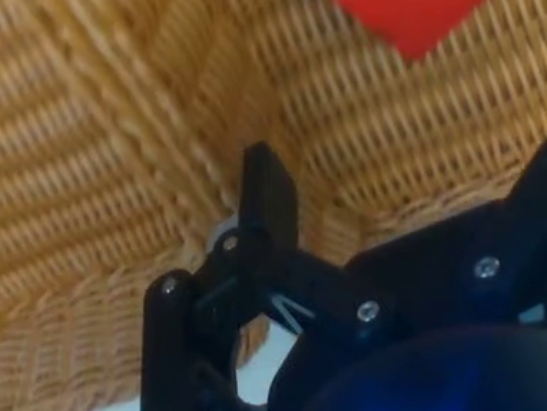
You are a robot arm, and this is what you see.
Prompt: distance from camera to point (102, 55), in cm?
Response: around 28.8 cm

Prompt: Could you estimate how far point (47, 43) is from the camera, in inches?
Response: around 11.3 in

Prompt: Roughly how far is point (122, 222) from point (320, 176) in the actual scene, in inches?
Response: around 3.8 in

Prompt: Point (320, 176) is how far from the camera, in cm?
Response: around 37.2 cm

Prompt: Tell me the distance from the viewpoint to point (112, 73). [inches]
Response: around 11.5 in

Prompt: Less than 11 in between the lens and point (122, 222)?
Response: no

